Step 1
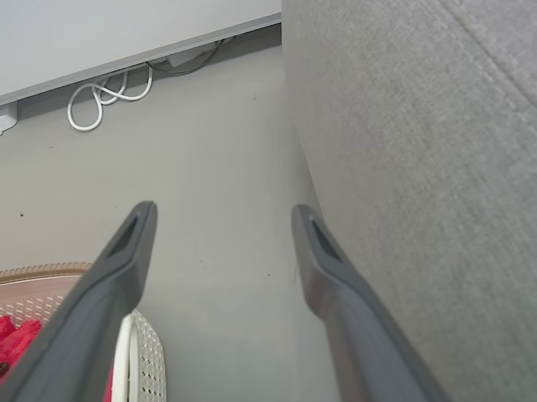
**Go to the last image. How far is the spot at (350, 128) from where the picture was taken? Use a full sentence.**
In camera coordinates, the spot at (350, 128) has a depth of 8.0 inches.

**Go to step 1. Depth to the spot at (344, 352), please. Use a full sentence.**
The spot at (344, 352) is at a depth of 2.8 inches.

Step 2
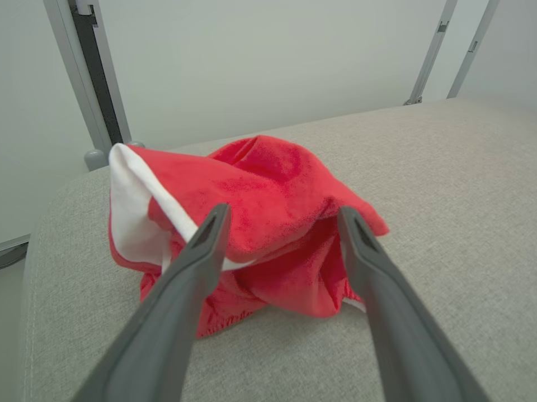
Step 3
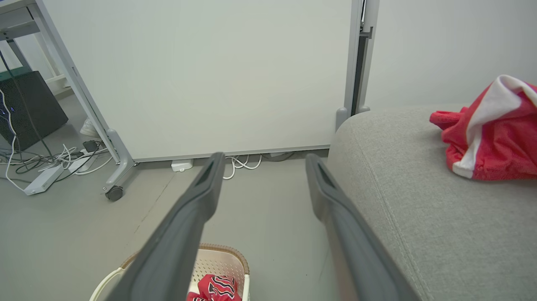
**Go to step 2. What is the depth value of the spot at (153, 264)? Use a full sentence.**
The distance between the lens and the spot at (153, 264) is 6.3 inches.

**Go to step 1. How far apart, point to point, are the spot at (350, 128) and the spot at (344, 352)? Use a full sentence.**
The direct distance between the spot at (350, 128) and the spot at (344, 352) works out to 6.1 inches.

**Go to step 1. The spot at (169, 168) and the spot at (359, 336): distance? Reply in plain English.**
Straight-line distance, the spot at (169, 168) to the spot at (359, 336): 21.0 inches.

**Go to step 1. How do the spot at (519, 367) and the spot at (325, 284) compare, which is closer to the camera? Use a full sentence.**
In the comparison between the spot at (519, 367) and the spot at (325, 284), the closer to the camera is the spot at (325, 284).

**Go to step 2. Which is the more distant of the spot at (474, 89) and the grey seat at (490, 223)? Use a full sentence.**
For the spot at (474, 89) versus the grey seat at (490, 223), the deeper object is the spot at (474, 89).

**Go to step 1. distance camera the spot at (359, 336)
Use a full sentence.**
The spot at (359, 336) is at a depth of 2.7 inches.

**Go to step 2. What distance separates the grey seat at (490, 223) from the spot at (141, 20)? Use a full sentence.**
The distance separating the grey seat at (490, 223) and the spot at (141, 20) is roughly 24.4 inches.

